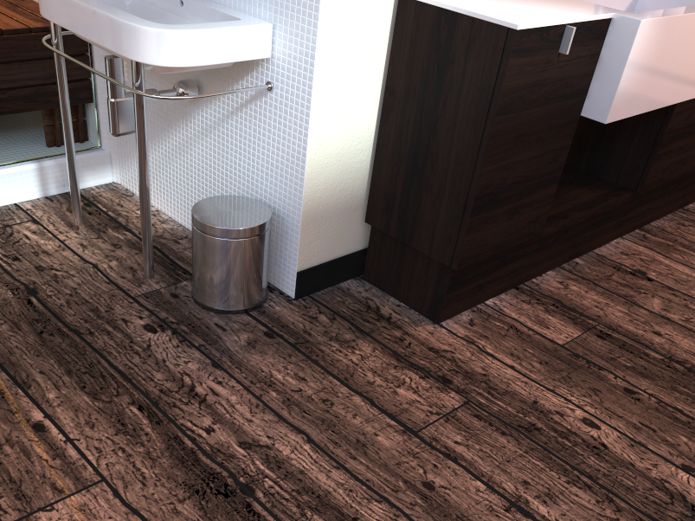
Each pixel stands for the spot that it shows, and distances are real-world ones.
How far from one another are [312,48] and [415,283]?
74 cm

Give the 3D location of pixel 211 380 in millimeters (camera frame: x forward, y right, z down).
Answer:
(1908, -340, 300)

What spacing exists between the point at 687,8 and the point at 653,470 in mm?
1296

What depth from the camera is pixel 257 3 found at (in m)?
1.99

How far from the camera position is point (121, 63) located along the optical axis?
208cm

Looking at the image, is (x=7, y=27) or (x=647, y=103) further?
(x=7, y=27)

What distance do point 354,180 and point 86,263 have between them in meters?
0.85

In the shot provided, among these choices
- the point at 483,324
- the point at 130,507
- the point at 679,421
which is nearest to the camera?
the point at 130,507

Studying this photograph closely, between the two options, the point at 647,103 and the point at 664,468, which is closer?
the point at 664,468

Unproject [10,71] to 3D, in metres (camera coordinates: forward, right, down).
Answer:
(2.46, -1.05, -0.59)

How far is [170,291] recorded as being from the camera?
2.25 m

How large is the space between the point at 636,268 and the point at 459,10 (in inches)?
50.3

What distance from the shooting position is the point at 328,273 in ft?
7.61

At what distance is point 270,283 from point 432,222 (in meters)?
0.55

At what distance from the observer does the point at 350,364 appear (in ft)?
6.63

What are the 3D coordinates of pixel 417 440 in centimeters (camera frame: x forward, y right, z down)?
(179, 17, 43)

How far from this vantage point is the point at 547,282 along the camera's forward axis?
2.53m

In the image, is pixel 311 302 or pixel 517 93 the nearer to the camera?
pixel 517 93

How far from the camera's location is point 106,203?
8.88 feet

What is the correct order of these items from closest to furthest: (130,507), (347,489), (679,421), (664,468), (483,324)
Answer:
(130,507)
(347,489)
(664,468)
(679,421)
(483,324)

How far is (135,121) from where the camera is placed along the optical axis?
1.96 meters

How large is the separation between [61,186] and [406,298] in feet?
4.29

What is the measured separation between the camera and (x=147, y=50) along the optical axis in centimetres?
182
